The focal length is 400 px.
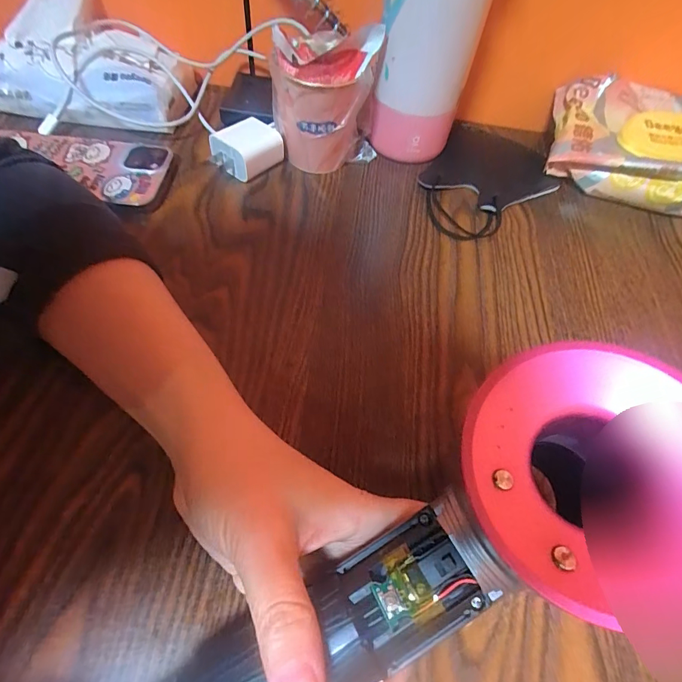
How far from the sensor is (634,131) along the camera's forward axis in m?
0.322

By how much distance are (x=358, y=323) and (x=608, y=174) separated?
245mm

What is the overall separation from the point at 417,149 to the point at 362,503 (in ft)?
0.939

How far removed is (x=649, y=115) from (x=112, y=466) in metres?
0.466

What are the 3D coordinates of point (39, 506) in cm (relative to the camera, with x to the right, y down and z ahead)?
(-14.1, 7.7, 18.5)

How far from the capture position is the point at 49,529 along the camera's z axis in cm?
18.1

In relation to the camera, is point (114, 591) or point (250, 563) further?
point (114, 591)

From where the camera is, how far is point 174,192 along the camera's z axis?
11.83 inches

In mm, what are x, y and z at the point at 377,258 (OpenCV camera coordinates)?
(26, -59, 281)

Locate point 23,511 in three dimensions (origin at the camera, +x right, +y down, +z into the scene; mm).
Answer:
(-147, 79, 184)

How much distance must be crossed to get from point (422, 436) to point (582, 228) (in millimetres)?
233

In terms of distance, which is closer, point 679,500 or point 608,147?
point 679,500

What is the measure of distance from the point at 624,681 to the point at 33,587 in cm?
25.5

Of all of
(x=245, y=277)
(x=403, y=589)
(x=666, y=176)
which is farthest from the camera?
(x=666, y=176)

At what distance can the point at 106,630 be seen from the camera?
165 millimetres

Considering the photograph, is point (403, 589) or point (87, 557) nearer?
point (403, 589)

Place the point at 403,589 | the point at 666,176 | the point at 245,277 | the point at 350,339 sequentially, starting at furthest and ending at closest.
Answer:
the point at 666,176 → the point at 245,277 → the point at 350,339 → the point at 403,589

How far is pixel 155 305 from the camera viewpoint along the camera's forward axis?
19.2 cm

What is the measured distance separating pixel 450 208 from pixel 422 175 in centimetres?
4.3

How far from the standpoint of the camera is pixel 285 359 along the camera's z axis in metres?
0.240

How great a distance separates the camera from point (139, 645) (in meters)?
0.163

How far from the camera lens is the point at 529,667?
0.169 m

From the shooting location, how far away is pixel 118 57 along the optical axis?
31.4 cm
